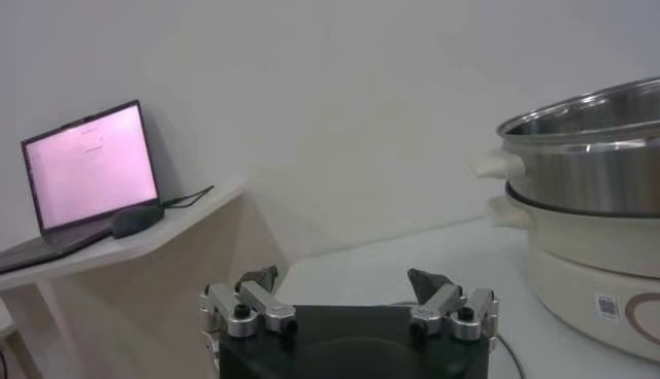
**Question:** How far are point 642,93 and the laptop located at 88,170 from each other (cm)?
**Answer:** 103.5

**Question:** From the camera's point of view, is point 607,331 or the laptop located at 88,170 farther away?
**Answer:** laptop located at 88,170

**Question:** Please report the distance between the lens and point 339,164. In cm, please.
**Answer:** 73.6

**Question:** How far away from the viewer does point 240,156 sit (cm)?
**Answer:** 76.9

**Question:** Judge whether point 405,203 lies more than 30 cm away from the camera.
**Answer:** yes

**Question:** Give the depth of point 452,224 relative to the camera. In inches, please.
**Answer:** 28.6

